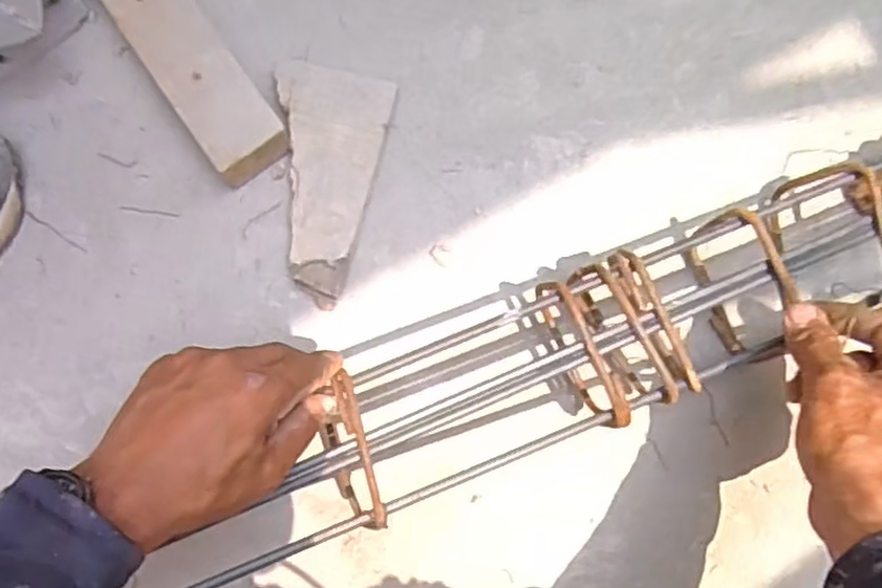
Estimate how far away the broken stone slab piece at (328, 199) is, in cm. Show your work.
Opposite edges: (376, 77), (319, 306)
True span ~ 17.2 cm
Span in pixels = sqrt((376 - 319)**2 + (306 - 77)**2) = 236 px
Focal length ~ 720 px
Depth = focal length * true span / span in pixels = 720 * 17.2 / 236 = 52.5 cm
